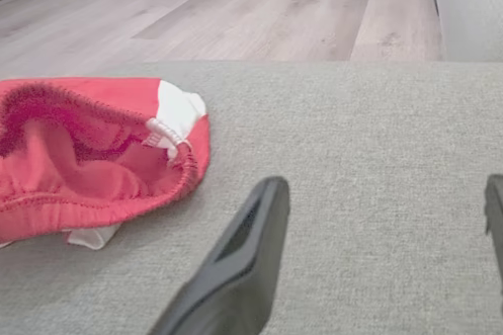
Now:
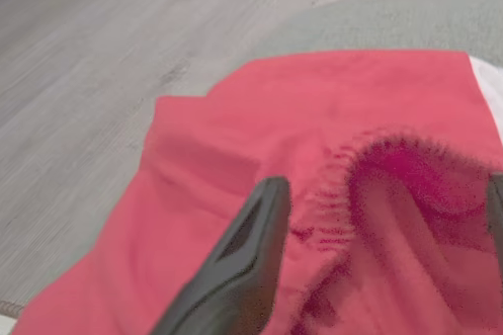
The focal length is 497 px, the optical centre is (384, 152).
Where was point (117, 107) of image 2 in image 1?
out of view
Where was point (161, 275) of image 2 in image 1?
out of view
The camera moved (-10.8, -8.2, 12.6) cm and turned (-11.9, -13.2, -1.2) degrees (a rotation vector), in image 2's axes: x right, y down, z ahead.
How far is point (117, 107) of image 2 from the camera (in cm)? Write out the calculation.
In image 1: out of view, so can't triangulate
Estimated depth ≈ 96.2 cm
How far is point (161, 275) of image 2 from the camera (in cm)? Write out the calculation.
In image 1: out of view, so can't triangulate
Estimated depth ≈ 13.9 cm
